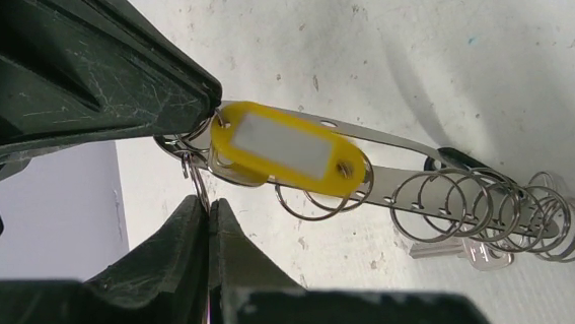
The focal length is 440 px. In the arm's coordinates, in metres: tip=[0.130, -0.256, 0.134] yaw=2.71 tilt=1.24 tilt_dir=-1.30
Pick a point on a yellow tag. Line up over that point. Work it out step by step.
Yellow tag: at (269, 142)
Going straight down, the gripper lands at: (453, 183)
Offset right in the image: about 0.029 m (measured in the arm's xy plane; from this camera angle, the point appears left of the landing spot)
Offset up in the image: about 0.022 m
Image right, in the arm's axes = (cos(yaw), sin(yaw)) = (cos(2.71), sin(2.71)) = (-0.908, 0.418)
Image up, in the arm's axes = (-sin(yaw), cos(yaw)) = (-0.418, -0.908)
Move = offset right * image right + offset up * image up = 0.029 * (-0.908, 0.418) + 0.022 * (-0.418, -0.908) = (-0.036, -0.008) m
Goal = tip + move = (0.130, -0.256) + (-0.036, -0.008) = (0.094, -0.264) m
Distance to move = sqrt((-0.036)^2 + (-0.008)^2) = 0.037 m
Lined up before moving (within 0.02 m)? 0.037 >= 0.02, so no
